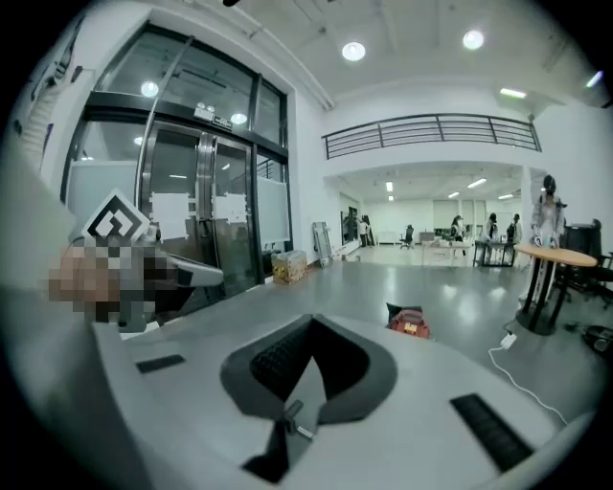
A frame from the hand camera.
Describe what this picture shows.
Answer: A fisheye view of a bright, open indoor space with a grey floor, tall glass doors on the left, a railed upper level, and people or human-like figures near desks in the background, with gripper parts in the foreground.
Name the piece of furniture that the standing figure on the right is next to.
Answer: A round wooden-topped table
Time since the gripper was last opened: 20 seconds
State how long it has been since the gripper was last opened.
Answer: 20 seconds
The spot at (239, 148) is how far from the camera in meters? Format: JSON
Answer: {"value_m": 2.01}
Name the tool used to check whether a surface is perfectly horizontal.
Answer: A spirit level
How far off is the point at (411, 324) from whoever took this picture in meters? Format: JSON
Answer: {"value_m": 0.66}
